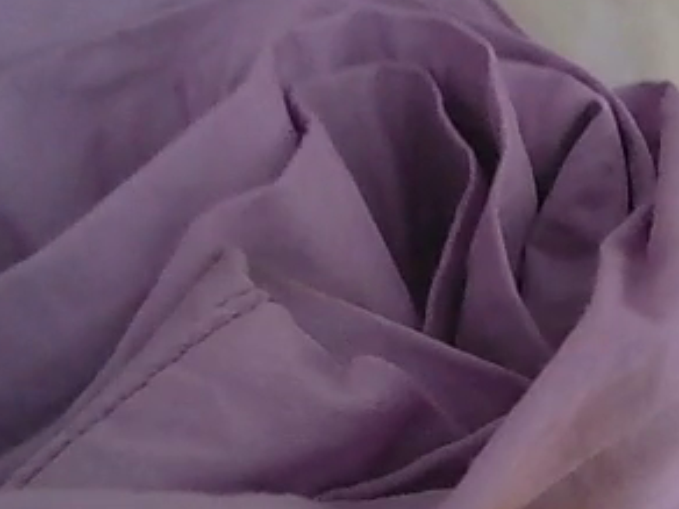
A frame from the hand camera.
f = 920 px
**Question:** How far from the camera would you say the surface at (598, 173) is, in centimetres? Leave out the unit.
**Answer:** 14.2

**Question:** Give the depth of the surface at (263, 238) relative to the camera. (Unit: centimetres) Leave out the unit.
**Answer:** 11.9

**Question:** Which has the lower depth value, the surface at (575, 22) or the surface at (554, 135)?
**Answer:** surface at (554, 135)

